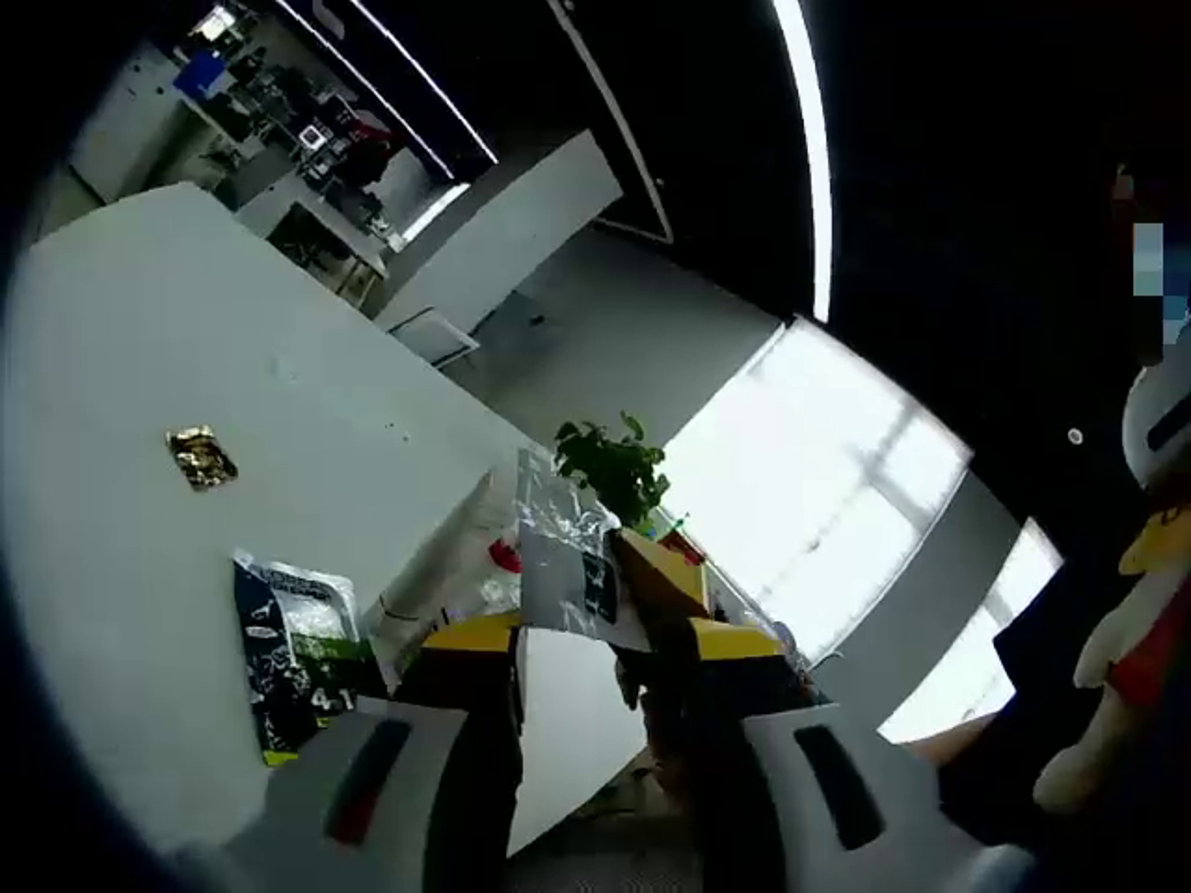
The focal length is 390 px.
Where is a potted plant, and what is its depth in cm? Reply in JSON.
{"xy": [618, 469], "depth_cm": 107.5}
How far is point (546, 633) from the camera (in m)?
0.505
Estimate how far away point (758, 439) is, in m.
2.575
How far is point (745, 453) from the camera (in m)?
2.579
